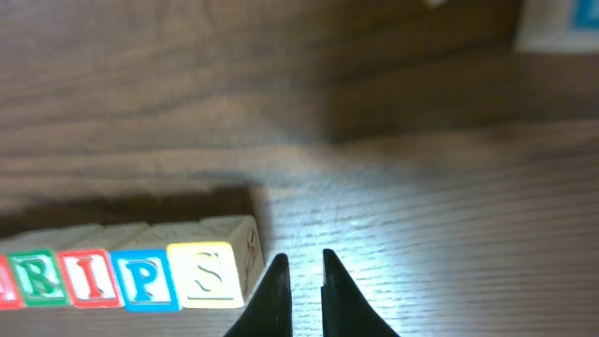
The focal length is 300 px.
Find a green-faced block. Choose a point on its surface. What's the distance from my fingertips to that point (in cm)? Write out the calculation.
Where the fingertips would meet: pixel (295, 278), depth ≈ 9.5 cm
Green-faced block: pixel (34, 265), depth ≈ 14.6 cm
Ahead = object depth - fingertip depth = 14.6 - 9.5 = 5.1 cm
Right of the fingertips ≈ -12.7 cm
Down from the fingertips ≈ 1.3 cm
Total distance = √(ahead² + right² + down²) = √(5.1² + (-12.7)² + 1.3²) = 13.7 cm
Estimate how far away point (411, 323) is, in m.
0.144
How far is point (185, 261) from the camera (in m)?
0.128
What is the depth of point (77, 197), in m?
0.170
